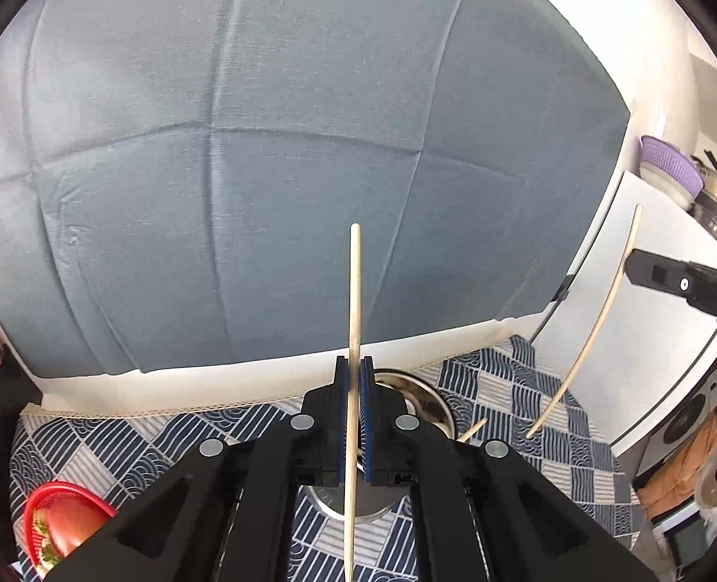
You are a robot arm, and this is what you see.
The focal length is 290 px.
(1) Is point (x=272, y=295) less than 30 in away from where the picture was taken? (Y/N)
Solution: Y.
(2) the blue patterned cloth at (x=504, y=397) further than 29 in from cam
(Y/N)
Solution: N.
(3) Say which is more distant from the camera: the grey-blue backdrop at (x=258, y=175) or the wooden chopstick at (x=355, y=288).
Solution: The grey-blue backdrop.
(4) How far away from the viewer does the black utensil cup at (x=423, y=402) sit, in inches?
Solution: 9.5 in.
